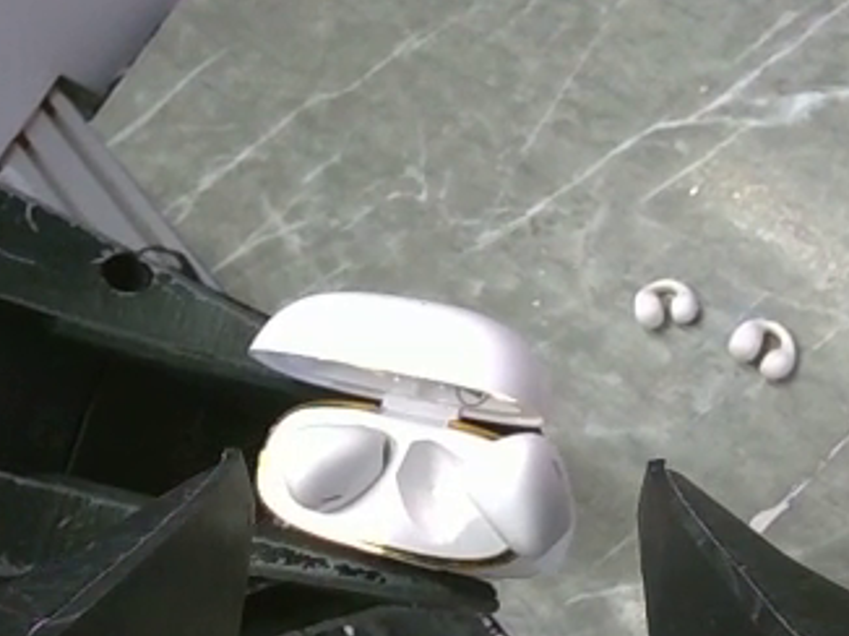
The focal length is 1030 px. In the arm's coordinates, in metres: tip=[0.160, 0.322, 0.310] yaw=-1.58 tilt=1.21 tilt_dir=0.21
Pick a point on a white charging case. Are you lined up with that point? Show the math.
White charging case: at (438, 379)
Spot straight below the gripper: (494, 502)
Gap right in the image ≈ 0.000 m
Gap up in the image ≈ 0.016 m
Image right, in the arm's axes = (cos(yaw), sin(yaw)) = (cos(-1.58), sin(-1.58)) = (-0.009, -1.000)
Image up, in the arm's axes = (-sin(yaw), cos(yaw)) = (1.000, -0.009)
Move = gap right × image right + gap up × image up = 0.000 × (-0.009, -1.000) + 0.016 × (1.000, -0.009) = (0.016, 0.000) m
Target = tip + move = (0.160, 0.322) + (0.016, 0.000) = (0.176, 0.322) m
Length of the move = √(0.016² + 0.000²) = 0.016 m
Lined up (within 0.02 m)? 0.016 < 0.02, so yes
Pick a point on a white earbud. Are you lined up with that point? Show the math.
White earbud: at (761, 340)
Spot straight below the gripper: (494, 502)
Gap right in the image ≈ -0.025 m, ignoring height (the point only appears right of the landing spot because of the viewpoint)
Gap up in the image ≈ 0.105 m
Image right, in the arm's axes = (cos(yaw), sin(yaw)) = (cos(-1.58), sin(-1.58)) = (-0.009, -1.000)
Image up, in the arm's axes = (-sin(yaw), cos(yaw)) = (1.000, -0.009)
Move = gap right × image right + gap up × image up = -0.025 × (-0.009, -1.000) + 0.105 × (1.000, -0.009) = (0.105, 0.024) m
Target = tip + move = (0.160, 0.322) + (0.105, 0.024) = (0.265, 0.346) m
Length of the move = √(0.105² + 0.024²) = 0.108 m
Lined up (within 0.02 m)? 0.108 ≥ 0.02, so no
